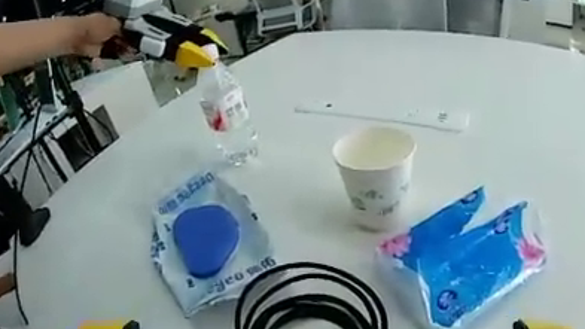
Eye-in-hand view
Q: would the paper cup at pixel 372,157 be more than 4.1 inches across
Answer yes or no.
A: no
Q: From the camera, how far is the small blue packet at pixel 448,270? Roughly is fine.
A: From the viewpoint of this photo, the small blue packet at pixel 448,270 is 9 inches away.
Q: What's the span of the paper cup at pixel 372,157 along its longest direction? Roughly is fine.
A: Judging from the image, the paper cup at pixel 372,157 is about 4 inches long.
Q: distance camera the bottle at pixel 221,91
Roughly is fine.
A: In camera coordinates, the bottle at pixel 221,91 has a depth of 15 inches.
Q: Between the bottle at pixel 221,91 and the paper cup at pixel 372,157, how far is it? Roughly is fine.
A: The real-world distance between the paper cup at pixel 372,157 and the bottle at pixel 221,91 is approximately 9 inches.
